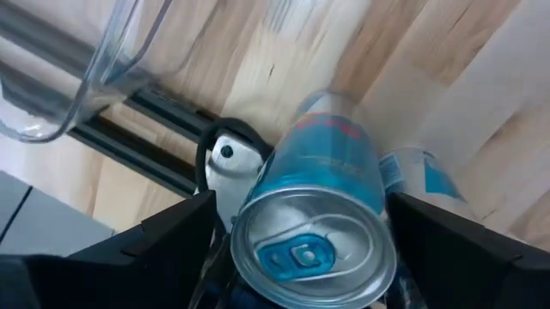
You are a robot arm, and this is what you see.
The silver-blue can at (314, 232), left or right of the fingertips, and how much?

right: 0.1 centimeters

